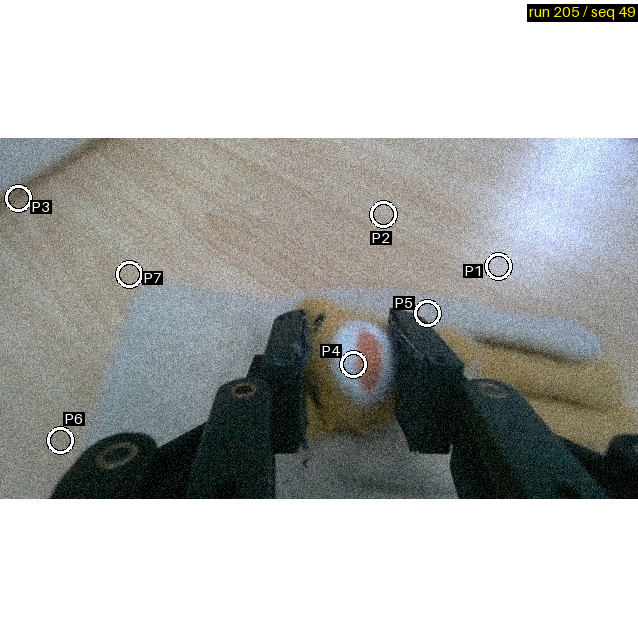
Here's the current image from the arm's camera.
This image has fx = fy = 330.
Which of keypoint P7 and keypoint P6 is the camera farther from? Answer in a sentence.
It would be keypoint P7.

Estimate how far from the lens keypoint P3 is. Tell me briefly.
Roughly 0.180 m from the viewpoint.

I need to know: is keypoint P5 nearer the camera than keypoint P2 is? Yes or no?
Yes.

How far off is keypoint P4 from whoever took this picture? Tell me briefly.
Estimated at 0.094 m.

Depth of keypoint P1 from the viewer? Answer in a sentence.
That's 0.164 m.

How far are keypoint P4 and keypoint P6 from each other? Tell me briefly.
0.120 m

